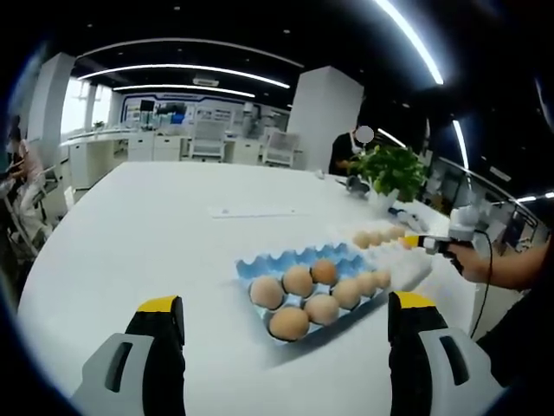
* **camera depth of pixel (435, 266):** 42 centimeters
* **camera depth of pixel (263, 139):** 295 centimeters
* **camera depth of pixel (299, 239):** 42 centimeters
